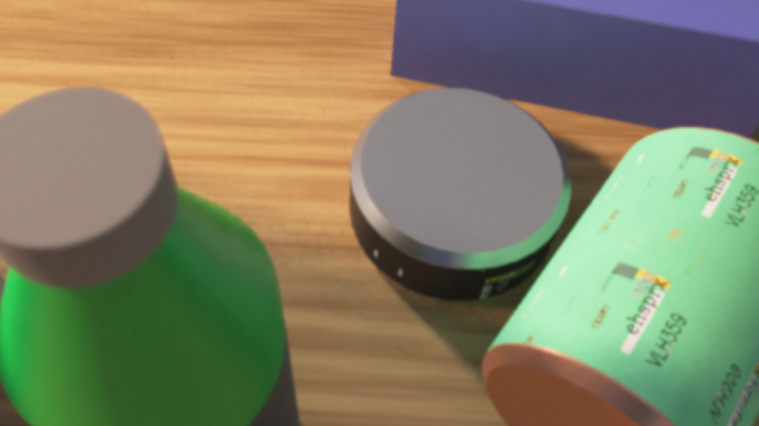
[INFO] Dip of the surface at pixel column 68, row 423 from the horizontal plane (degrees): 65 deg
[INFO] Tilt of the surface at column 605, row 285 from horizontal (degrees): 30 deg
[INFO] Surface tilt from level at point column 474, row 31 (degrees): 90 deg
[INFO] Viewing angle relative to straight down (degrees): 32 deg
